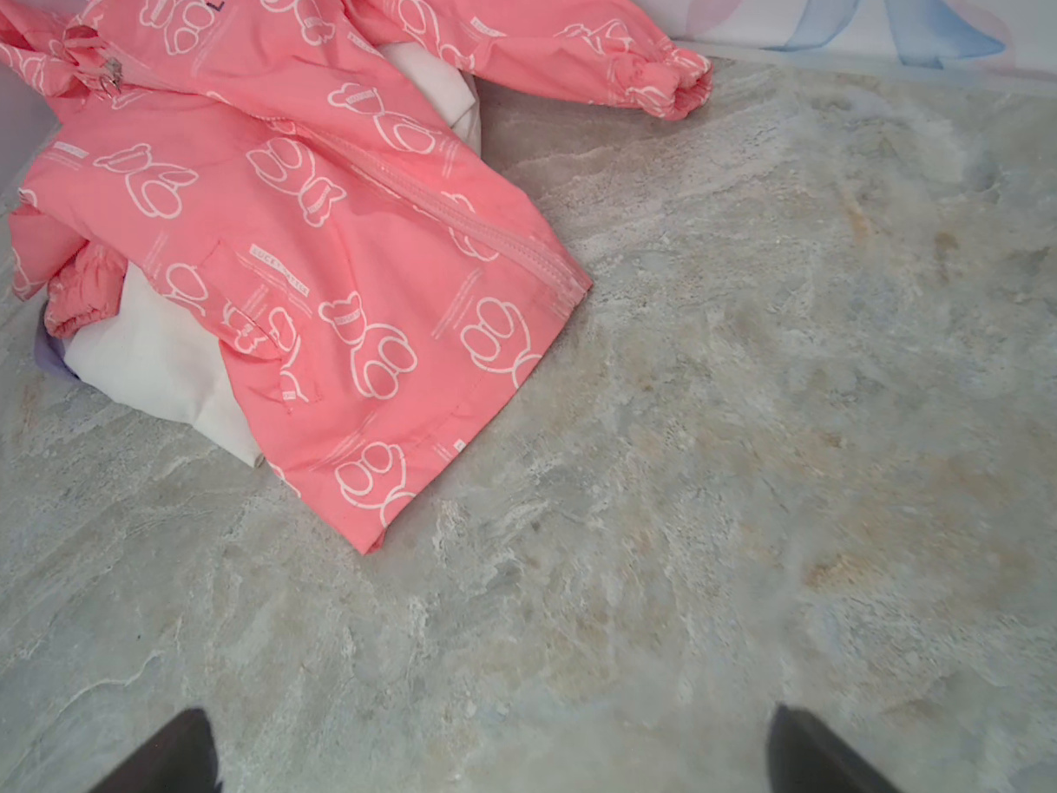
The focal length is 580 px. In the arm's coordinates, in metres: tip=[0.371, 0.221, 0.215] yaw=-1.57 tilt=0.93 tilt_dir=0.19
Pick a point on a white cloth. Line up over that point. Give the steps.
White cloth: pixel (147, 356)
Where the gripper would land: (590, 713)
Error right in the image ≈ -0.260 m
Error up in the image ≈ 0.193 m
Image right, in the arm's axes = (cos(yaw), sin(yaw)) = (cos(-1.57), sin(-1.57)) = (0.001, -1.000)
Image up, in the arm's axes = (-sin(yaw), cos(yaw)) = (1.000, 0.001)
Move = error right · image right + error up · image up = -0.260 · (0.001, -1.000) + 0.193 · (1.000, 0.001) = (0.193, 0.260) m
Goal = tip + move = (0.371, 0.221) + (0.193, 0.260) = (0.564, 0.481) m
Length of the move = √(0.193² + 0.260²) = 0.324 m
Already lined up (within 0.02 m)? 0.324 ≥ 0.02, so no
